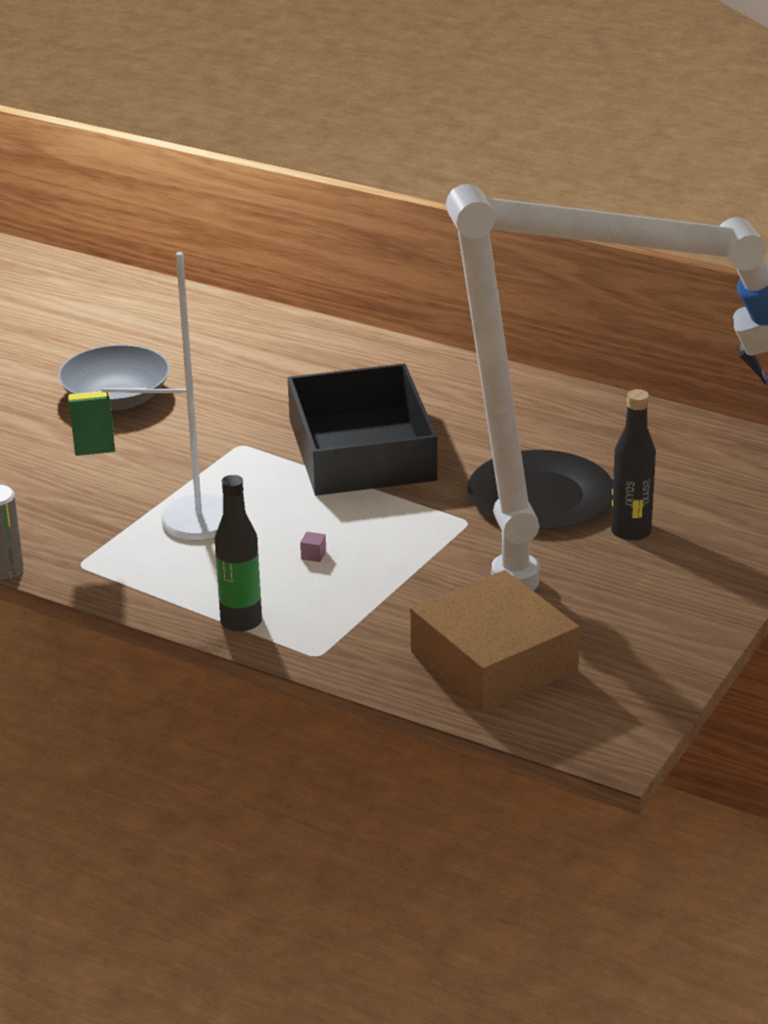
The nearer to the camera, of the bottle seen at (237, 561) and the bin seen at (362, 429), is the bottle.
The distance between the lens and the cube seen at (313, 546) is 3.27 metres.
The point at (690, 212) and the point at (546, 470) differ in depth, and the closer of them is the point at (546, 470).
The image puts the point at (222, 217) at a depth of 3.94 metres.
Seen from the camera, the point at (281, 490) lies at a depth of 3.45 metres.
The depth of the point at (88, 710) is 4.29 metres.
Looking through the camera, the point at (365, 903) is about 3.83 metres away.
